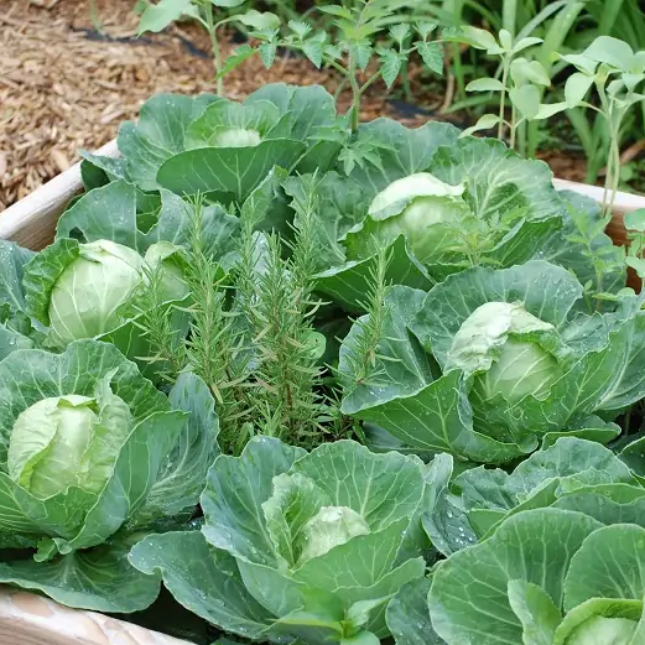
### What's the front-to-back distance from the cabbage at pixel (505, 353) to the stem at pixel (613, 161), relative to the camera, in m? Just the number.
0.56

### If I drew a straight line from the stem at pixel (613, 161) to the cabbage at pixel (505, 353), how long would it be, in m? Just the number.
0.67

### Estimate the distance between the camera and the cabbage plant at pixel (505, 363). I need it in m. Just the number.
2.20

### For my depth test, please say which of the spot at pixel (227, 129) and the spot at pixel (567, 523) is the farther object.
spot at pixel (227, 129)

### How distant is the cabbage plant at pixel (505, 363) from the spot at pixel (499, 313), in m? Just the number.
0.07

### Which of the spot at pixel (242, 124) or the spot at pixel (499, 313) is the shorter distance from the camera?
spot at pixel (499, 313)

